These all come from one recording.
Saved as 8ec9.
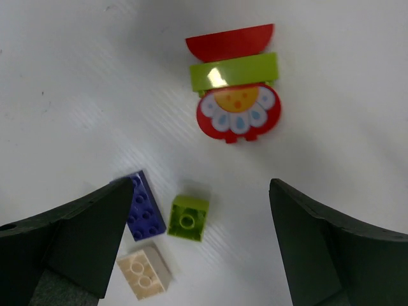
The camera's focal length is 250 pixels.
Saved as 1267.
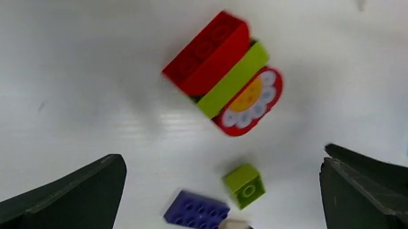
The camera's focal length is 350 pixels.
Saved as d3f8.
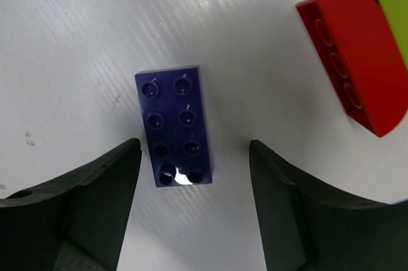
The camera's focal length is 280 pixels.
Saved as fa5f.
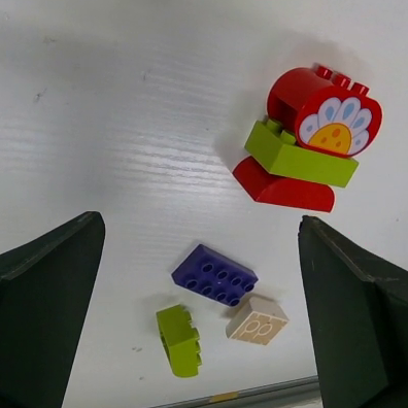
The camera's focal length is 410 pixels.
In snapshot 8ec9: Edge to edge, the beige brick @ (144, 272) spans 37 mm.
